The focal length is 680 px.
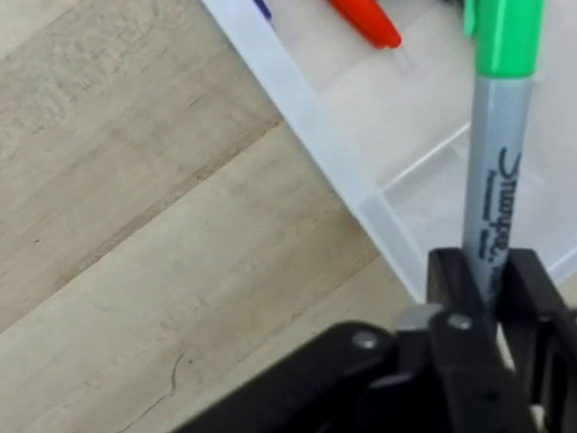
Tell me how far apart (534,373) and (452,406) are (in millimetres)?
48

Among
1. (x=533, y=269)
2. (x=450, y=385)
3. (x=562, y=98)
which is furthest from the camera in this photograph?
(x=562, y=98)

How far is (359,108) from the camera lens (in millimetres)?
336

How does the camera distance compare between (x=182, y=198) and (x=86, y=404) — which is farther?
(x=86, y=404)

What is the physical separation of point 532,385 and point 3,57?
0.26m

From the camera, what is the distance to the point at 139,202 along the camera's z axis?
0.33 metres

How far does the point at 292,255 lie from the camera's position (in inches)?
14.06

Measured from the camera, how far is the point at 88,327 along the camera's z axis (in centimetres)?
34.7

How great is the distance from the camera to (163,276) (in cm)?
34.6

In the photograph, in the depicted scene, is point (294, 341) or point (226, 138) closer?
point (226, 138)

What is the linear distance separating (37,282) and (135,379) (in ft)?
0.24

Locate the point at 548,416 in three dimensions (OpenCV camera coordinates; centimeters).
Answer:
(5.1, 3.9, 12.7)

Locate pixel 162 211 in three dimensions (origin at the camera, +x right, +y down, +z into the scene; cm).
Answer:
(-6.0, -0.2, 33.5)

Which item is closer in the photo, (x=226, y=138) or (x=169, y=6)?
(x=169, y=6)

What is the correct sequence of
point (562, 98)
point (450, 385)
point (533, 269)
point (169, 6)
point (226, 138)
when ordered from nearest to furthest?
1. point (450, 385)
2. point (533, 269)
3. point (169, 6)
4. point (226, 138)
5. point (562, 98)

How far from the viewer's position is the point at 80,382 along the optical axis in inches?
14.01

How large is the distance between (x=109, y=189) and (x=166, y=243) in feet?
0.12

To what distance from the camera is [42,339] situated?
0.34 meters

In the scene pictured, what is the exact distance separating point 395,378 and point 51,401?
28.2 centimetres

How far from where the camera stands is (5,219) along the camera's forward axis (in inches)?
12.66

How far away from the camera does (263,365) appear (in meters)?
0.38

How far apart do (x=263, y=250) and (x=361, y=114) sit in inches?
3.39

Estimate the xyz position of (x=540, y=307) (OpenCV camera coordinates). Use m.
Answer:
(0.051, 0.019, 0.132)
